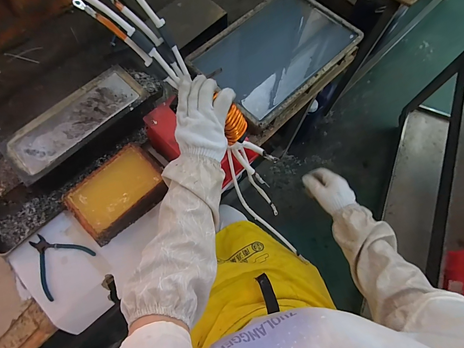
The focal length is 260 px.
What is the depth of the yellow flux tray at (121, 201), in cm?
60.5
